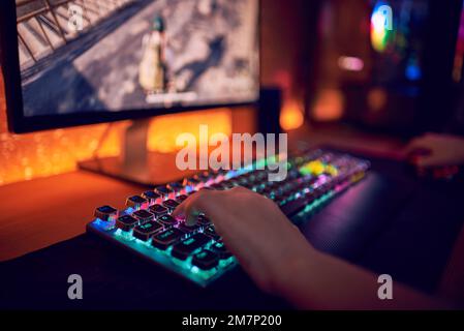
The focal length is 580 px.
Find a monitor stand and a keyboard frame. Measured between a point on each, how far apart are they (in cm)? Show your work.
Monitor stand: at (137, 160), depth ≈ 90.3 cm
Keyboard frame: at (230, 261), depth ≈ 57.2 cm
Offset in the image plane ≈ 17.8 cm
Depth offset = 90.3 - 57.2 = 33.1 cm
Straight-line distance = √(offset in the image plane² + depth offset²) = √(17.8² + 33.1²) = 37.6 cm
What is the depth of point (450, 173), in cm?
95.4
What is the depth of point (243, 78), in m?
1.08
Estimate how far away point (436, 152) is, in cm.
98.8
